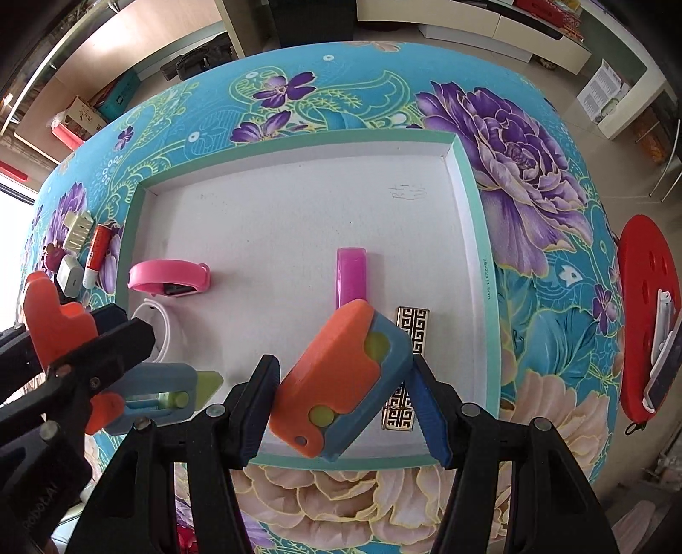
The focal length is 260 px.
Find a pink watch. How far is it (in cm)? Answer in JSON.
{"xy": [169, 279], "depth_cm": 14.6}
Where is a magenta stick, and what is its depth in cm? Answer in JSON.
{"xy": [352, 277], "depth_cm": 16.8}
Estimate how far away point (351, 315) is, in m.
0.10
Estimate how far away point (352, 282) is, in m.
0.17
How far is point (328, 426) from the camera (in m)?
0.10
